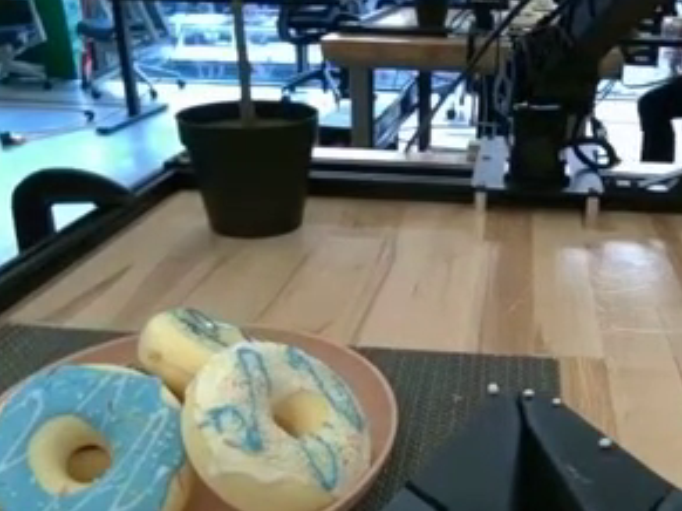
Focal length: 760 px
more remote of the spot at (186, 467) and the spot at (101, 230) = The spot at (101, 230)
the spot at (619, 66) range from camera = 63 cm
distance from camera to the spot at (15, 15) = 464 cm
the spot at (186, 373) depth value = 36 cm
